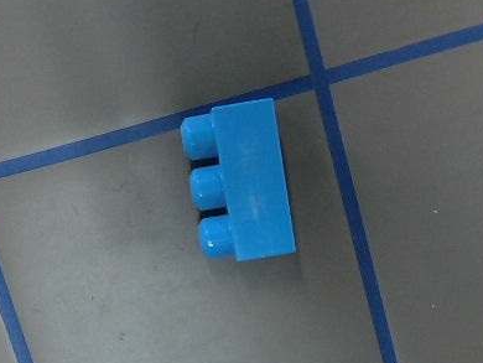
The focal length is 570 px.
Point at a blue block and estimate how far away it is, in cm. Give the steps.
Pixel: (247, 186)
Opposite edges: (225, 105), (250, 259)
Apparent size = sqrt((250 - 225)^2 + (259 - 105)^2) = 156 px
Physical size: about 9.5 cm
Distance from the camera = focal length * physical size / apparent size = 570 * 9.5 / 156 = 34.7 cm
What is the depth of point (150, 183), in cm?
37.9
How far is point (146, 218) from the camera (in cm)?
38.2
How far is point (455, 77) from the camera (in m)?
0.380
